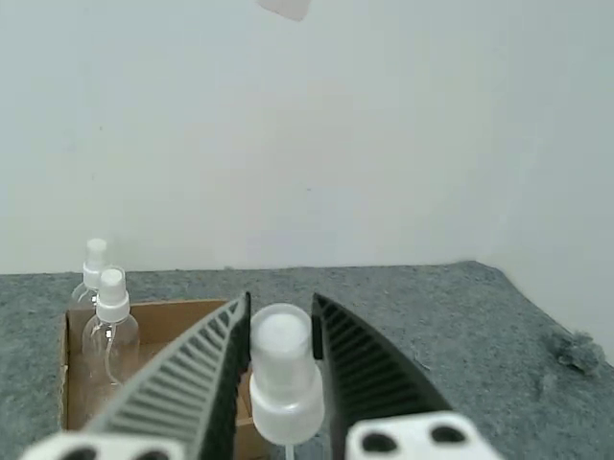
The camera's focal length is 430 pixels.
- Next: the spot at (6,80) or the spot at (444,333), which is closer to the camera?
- The spot at (6,80).
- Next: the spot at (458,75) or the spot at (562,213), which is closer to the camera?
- The spot at (458,75).
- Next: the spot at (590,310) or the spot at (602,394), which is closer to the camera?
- The spot at (602,394).
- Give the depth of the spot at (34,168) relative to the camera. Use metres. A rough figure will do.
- 0.44 meters.
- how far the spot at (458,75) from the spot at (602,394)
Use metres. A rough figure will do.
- 0.44 meters.
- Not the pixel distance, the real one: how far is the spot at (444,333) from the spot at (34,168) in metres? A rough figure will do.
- 0.51 meters.
